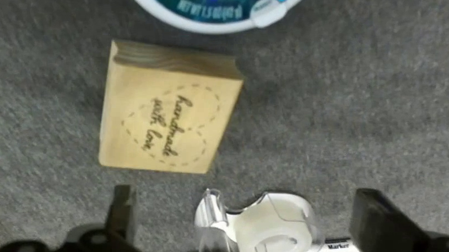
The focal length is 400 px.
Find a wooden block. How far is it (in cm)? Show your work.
Pixel: (174, 86)
Opposite edges: (104, 102), (229, 117)
Span in pixels = √((229 − 104)² + (117 − 102)²) = 126 px
True span ≈ 5.1 cm
Distance = focal length × true span ÷ span in pixels = 400 × 5.1 ÷ 126 = 16.2 cm
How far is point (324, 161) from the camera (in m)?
0.229
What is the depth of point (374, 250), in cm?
14.4
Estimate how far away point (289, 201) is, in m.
0.246
